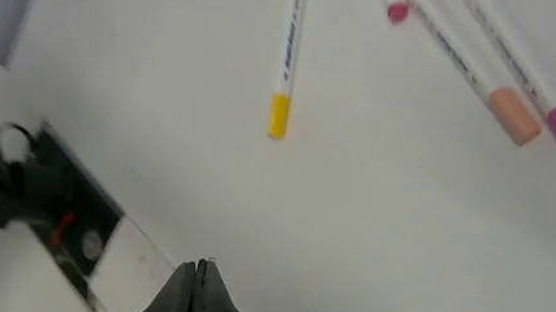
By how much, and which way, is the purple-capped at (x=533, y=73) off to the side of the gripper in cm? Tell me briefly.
16.6 centimetres right or so.

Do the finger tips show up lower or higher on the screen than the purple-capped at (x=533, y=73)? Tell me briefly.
In the image, the finger tips appear lower than the purple-capped at (x=533, y=73).

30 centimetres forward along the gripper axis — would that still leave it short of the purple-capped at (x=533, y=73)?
nope

